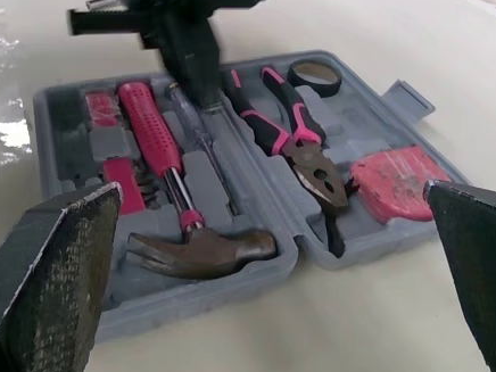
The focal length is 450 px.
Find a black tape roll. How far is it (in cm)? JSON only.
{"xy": [313, 73], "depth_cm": 36.1}
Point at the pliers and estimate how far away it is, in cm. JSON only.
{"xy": [300, 146], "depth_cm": 29.7}
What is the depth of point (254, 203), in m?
0.258
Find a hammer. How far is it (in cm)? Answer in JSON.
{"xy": [209, 255], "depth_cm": 22.7}
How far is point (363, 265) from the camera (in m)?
0.243
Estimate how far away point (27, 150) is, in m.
0.298
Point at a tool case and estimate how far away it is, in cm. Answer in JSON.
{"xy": [363, 123], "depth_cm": 32.0}
